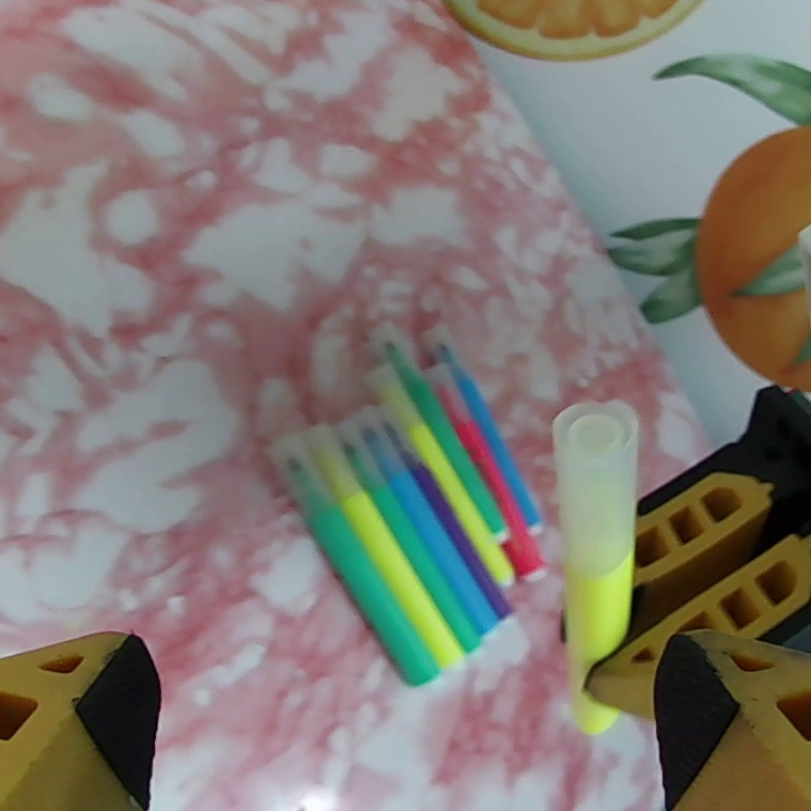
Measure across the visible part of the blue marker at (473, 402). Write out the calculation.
Physical size ≈ 13.2 cm
Edge pixels: (433, 329), (542, 527)
Size in the image = √((542 - 433)² + (527 - 329)²) = 226 px
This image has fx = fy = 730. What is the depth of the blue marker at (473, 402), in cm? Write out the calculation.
Distance from the camera = focal length · physical size / size in the image = 730 · 13.2 / 226 = 42.6 cm
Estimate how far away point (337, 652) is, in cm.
28.2
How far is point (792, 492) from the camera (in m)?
0.17
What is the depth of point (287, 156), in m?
0.41
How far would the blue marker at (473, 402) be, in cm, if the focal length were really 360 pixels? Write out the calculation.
Distance from the camera = focal length · physical size / size in the image = 360 · 13.2 / 226 = 21.0 cm
